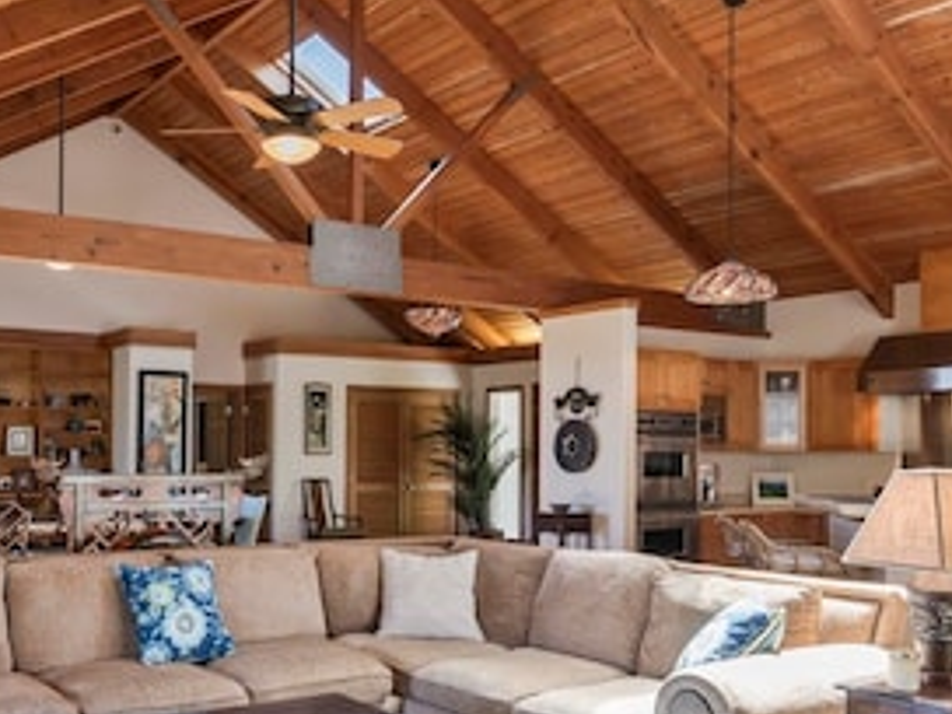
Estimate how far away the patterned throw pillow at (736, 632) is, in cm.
377.0
